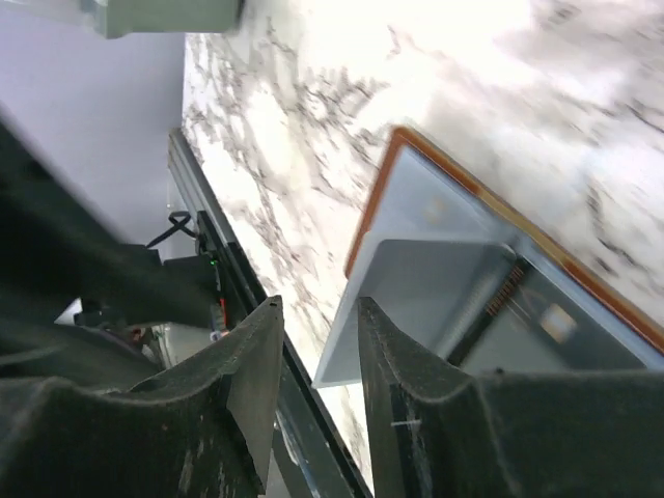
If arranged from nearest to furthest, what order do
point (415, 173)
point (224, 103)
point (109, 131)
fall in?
point (415, 173)
point (224, 103)
point (109, 131)

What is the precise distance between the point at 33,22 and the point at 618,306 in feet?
2.112

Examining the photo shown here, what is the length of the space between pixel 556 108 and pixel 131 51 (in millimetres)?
584

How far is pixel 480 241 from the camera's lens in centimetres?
15.5

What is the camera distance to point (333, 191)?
0.268 m

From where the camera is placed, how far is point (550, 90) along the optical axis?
141mm

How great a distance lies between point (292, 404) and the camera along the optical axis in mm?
378

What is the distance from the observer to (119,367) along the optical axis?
130 millimetres

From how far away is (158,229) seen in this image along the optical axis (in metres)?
0.765

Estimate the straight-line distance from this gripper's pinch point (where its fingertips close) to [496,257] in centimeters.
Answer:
7.0

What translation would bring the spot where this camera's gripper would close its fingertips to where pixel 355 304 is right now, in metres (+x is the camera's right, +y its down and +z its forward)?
(0.013, 0.000, 0.002)

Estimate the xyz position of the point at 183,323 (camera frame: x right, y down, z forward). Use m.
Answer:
(-0.059, 0.027, 0.156)

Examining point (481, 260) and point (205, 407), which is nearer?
point (205, 407)

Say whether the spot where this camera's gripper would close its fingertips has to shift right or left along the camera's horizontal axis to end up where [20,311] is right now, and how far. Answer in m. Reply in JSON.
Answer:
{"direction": "left", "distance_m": 0.094}

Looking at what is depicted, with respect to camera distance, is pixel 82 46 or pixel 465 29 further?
pixel 82 46

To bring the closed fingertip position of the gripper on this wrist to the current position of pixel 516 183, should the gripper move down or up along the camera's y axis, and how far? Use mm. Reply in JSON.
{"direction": "up", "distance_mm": 46}

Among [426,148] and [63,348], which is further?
[426,148]

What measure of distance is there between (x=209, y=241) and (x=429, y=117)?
387mm

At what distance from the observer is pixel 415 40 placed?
0.190m

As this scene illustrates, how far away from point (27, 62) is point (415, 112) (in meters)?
0.553

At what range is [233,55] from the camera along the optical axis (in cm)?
38.5

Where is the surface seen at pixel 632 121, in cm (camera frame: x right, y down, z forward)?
(9.0, -3.9, 12.1)

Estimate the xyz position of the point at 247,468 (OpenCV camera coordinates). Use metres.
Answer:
(-0.020, 0.048, 0.090)

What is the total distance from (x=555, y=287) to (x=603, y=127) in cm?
5.4

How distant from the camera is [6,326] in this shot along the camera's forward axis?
12.7 centimetres

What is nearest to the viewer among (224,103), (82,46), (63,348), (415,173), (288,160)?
(63,348)

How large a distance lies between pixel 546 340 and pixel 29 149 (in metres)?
0.199
